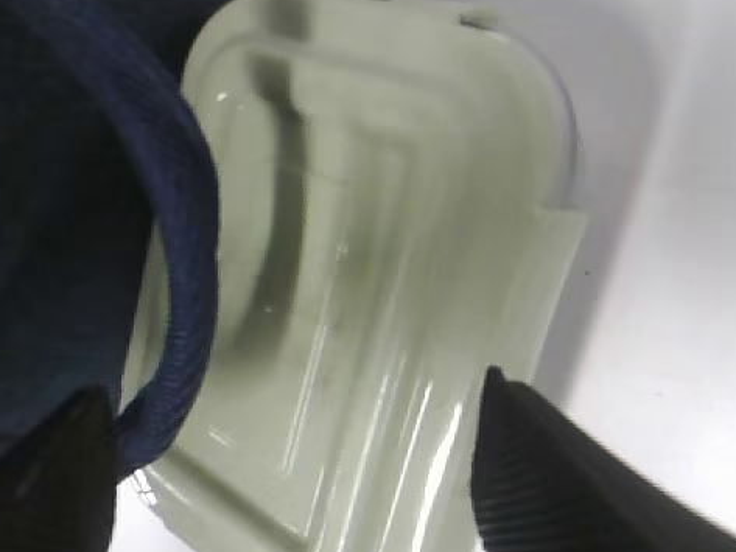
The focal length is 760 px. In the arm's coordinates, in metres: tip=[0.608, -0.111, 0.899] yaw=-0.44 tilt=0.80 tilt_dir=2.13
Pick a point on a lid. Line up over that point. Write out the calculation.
Lid: at (377, 330)
Spot straight below the gripper: (445, 389)
Gap right in the picture ≈ -0.015 m
Gap up in the picture ≈ 0.012 m
Picture right, in the arm's axes = (cos(yaw), sin(yaw)) = (cos(-0.44), sin(-0.44)) = (0.905, -0.426)
Picture up, in the arm's axes = (-sin(yaw), cos(yaw)) = (0.426, 0.905)
Move = gap right * picture right + gap up * picture up = -0.015 * (0.905, -0.426) + 0.012 * (0.426, 0.905) = (-0.008, 0.017) m
Target = tip + move = (0.608, -0.111) + (-0.008, 0.017) = (0.600, -0.094) m
Distance to move = sqrt((-0.008)^2 + 0.017^2) = 0.019 m
Lined up to begin with (within 0.02 m)? 0.019 < 0.02, so yes
